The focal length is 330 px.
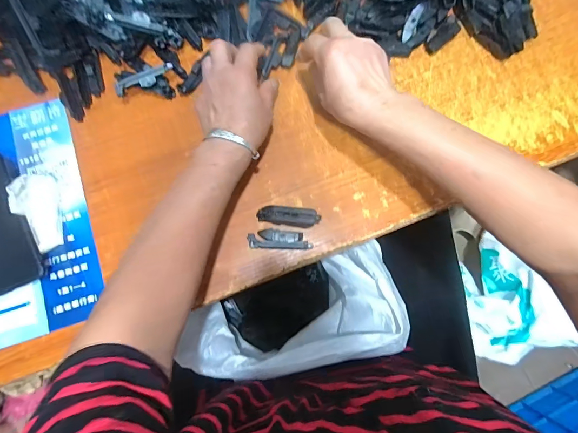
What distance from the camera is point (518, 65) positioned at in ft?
1.413

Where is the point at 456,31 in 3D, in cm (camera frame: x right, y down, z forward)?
(21.7, -23.9, 42.0)

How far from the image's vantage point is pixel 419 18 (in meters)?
0.424

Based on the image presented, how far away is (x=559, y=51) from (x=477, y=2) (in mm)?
128

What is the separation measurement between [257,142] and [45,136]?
0.288m

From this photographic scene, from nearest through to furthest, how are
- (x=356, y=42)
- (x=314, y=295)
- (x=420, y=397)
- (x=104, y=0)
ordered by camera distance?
(x=420, y=397)
(x=356, y=42)
(x=104, y=0)
(x=314, y=295)

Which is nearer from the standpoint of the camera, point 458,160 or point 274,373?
point 458,160

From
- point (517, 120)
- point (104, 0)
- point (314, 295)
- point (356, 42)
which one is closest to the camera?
point (356, 42)

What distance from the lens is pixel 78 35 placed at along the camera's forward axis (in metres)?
0.405

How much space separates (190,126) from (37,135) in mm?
199

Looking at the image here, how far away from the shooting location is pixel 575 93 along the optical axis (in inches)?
16.65

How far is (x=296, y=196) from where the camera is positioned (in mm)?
402

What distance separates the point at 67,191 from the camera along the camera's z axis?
1.324ft

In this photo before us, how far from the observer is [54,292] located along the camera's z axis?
0.379 m

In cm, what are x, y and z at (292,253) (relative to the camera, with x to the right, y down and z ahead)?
(0.4, 4.4, 38.7)

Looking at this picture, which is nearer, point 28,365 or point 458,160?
point 458,160

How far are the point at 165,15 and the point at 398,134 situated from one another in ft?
1.046

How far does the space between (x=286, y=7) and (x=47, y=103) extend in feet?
1.131

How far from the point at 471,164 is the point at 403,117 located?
2.89 inches

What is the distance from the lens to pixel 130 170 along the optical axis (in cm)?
40.5

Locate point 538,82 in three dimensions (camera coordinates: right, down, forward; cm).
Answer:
(32.6, -17.5, 42.5)

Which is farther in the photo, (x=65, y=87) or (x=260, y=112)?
(x=65, y=87)

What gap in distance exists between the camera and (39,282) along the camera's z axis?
37.7 cm
